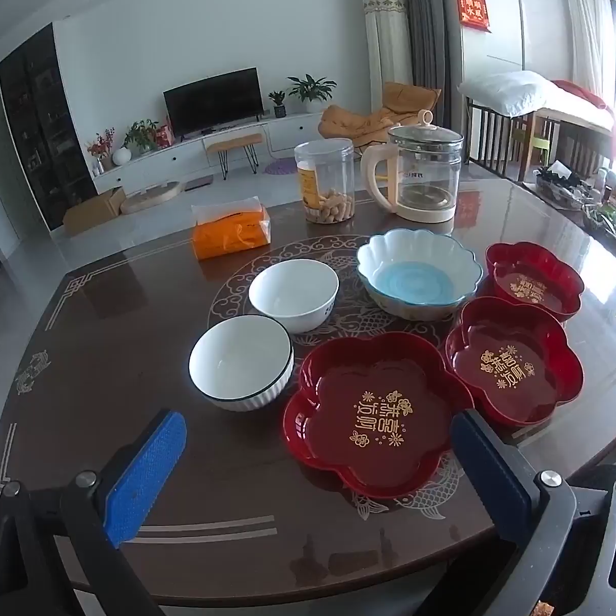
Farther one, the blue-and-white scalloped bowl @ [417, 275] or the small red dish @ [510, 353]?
blue-and-white scalloped bowl
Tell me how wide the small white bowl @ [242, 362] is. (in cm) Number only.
11
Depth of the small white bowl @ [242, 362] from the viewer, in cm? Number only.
35
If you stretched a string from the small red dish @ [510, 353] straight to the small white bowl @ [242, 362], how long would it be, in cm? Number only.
33
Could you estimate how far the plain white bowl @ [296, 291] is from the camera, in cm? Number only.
43
